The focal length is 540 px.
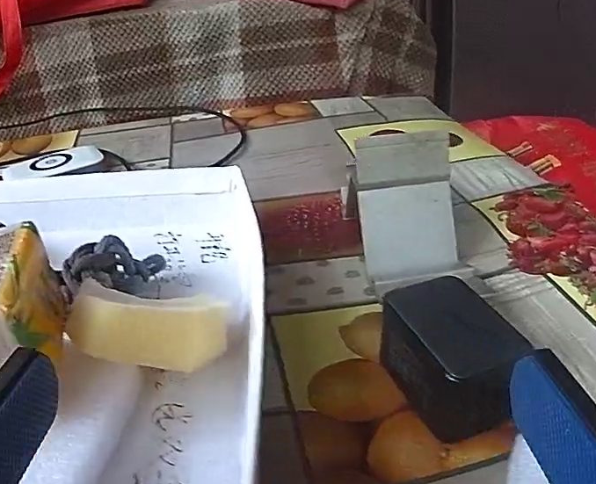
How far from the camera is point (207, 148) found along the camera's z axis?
0.499m

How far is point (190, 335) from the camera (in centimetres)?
20.9

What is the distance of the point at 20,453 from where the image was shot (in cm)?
8.8

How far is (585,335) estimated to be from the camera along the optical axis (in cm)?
23.9

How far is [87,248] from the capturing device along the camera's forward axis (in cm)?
25.9

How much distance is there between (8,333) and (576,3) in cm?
76.2

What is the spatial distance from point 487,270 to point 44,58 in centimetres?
60.0

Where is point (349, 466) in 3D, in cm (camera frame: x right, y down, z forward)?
(2.0, 8.7, 19.6)

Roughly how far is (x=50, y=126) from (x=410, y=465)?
648 mm

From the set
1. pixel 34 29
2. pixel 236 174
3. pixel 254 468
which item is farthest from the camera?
pixel 34 29

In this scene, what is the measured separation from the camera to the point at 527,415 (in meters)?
0.103

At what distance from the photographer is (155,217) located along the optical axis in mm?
353

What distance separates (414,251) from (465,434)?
12.8cm

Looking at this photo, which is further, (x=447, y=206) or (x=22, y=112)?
(x=22, y=112)

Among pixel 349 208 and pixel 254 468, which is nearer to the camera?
pixel 254 468

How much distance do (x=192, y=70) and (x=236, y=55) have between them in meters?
0.062

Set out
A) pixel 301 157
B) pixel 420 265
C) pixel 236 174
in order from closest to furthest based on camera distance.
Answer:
pixel 420 265
pixel 236 174
pixel 301 157

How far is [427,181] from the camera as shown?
0.303 metres

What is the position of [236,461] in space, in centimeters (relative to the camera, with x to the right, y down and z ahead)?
(-2.3, 8.4, 19.5)

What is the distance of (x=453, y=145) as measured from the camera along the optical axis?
462 millimetres

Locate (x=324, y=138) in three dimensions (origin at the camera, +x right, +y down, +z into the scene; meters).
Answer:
(0.025, -0.095, 0.492)

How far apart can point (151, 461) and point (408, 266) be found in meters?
0.178

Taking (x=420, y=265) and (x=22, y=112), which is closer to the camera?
(x=420, y=265)
